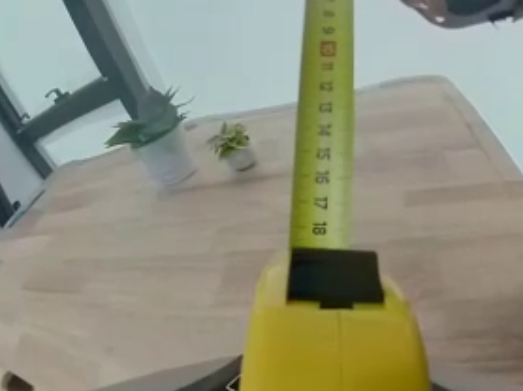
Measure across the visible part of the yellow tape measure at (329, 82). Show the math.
Actual size ≈ 2.4 cm
Endpoints: (299, 81), (352, 83)
Apparent size = √((352 − 299)² + (83 − 81)²) = 53 px
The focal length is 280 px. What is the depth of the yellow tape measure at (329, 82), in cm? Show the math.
Depth = focal length × actual size / apparent size = 280 × 2.4 / 53 = 12.7 cm
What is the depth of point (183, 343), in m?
0.28
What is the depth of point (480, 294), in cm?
23.4
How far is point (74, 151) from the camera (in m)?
1.28
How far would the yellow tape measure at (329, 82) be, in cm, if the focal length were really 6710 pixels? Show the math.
Depth = focal length × actual size / apparent size = 6710 × 2.4 / 53 = 303.8 cm
